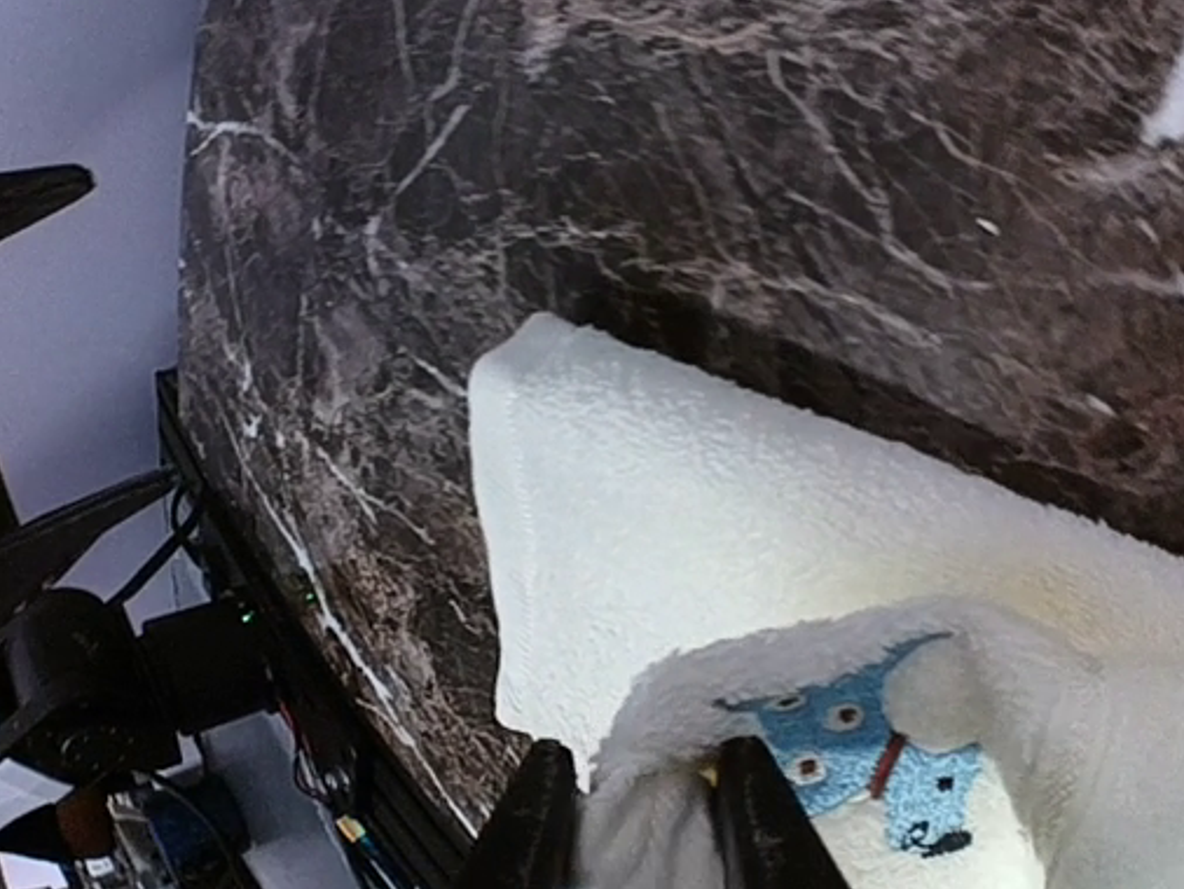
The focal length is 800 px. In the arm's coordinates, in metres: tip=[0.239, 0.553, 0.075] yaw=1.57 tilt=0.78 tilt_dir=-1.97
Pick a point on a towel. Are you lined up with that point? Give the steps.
Towel: pixel (668, 511)
Going straight down, the gripper lands at: (832, 639)
Gap right in the image ~ -0.035 m
Gap up in the image ~ 0.016 m
Image right, in the arm's axes = (cos(yaw), sin(yaw)) = (cos(1.57), sin(1.57)) = (0.001, 1.000)
Image up, in the arm's axes = (-sin(yaw), cos(yaw)) = (-1.000, 0.001)
Move = gap right * image right + gap up * image up = -0.035 * (0.001, 1.000) + 0.016 * (-1.000, 0.001) = (-0.016, -0.035) m
Goal = tip + move = (0.239, 0.553) + (-0.016, -0.035) = (0.223, 0.518) m
Length of the move = sqrt((-0.016)**2 + (-0.035)**2) = 0.038 m
Lined up (within 0.02 m)? 0.038 >= 0.02, so no
